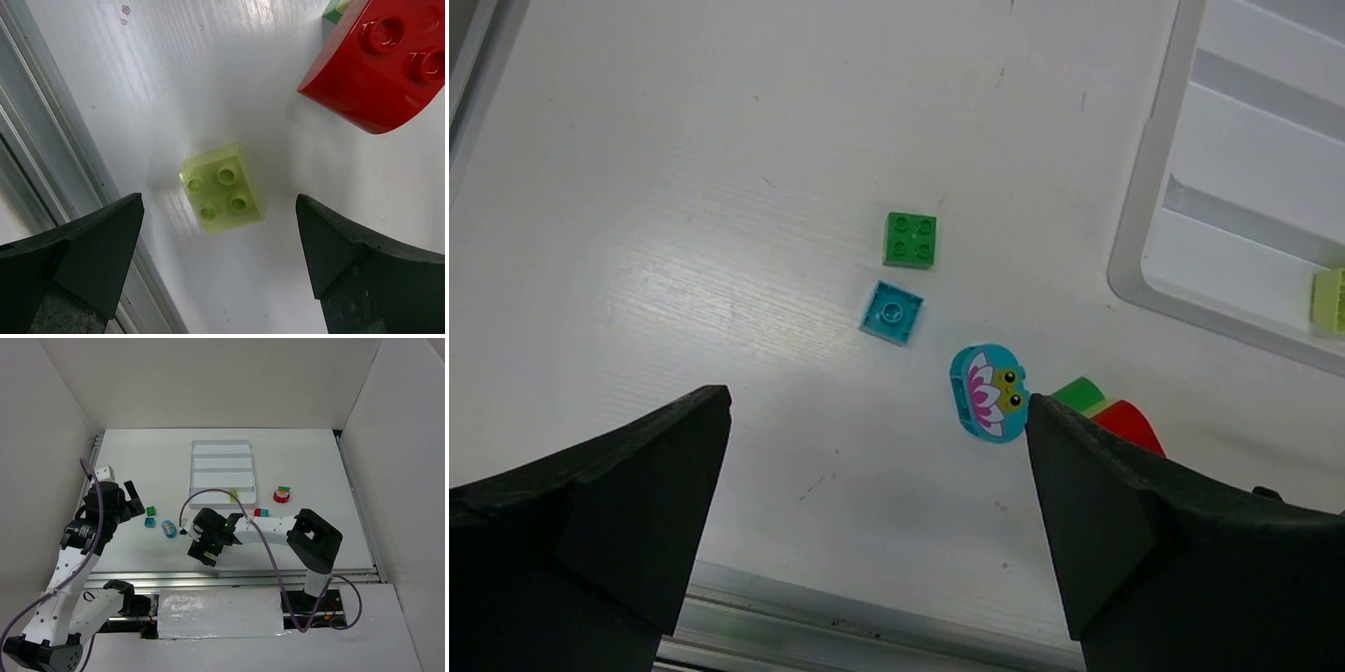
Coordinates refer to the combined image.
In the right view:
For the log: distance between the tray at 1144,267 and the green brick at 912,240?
Roughly 15.1 centimetres in a straight line.
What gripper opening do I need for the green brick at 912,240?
That'd be about 3.3 centimetres.
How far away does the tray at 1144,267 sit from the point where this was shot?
The tray at 1144,267 sits about 35.4 centimetres away.
